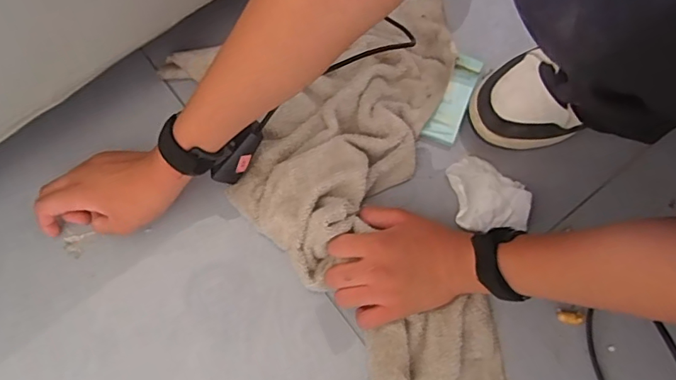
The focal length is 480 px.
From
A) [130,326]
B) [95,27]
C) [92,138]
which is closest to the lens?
[95,27]

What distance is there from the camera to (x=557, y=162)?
56.9 cm

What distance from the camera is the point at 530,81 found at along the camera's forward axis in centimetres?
50.3

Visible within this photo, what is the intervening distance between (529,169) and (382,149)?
0.192m

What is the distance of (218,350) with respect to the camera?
479 millimetres

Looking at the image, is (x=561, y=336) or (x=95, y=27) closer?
(x=95, y=27)

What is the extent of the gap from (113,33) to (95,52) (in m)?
0.025

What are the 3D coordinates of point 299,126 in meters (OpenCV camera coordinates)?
(-0.043, -0.071, 0.531)

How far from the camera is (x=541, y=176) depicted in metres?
0.567

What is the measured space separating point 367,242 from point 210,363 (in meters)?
0.199

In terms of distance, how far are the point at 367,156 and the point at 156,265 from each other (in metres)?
0.250

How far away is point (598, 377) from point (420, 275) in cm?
21.2

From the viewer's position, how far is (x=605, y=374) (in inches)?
18.76

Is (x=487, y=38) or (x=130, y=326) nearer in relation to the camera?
(x=130, y=326)

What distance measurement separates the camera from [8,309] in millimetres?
494

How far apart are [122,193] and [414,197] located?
0.298 meters

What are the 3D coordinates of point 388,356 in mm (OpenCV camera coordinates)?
(48, 159, 456)

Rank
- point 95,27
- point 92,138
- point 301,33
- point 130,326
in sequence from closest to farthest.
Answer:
point 301,33
point 95,27
point 130,326
point 92,138

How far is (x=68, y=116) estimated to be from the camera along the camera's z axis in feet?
1.750

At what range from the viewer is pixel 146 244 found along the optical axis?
511mm

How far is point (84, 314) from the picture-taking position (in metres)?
0.488

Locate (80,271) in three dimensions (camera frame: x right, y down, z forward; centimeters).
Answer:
(-27.0, 8.5, 50.1)
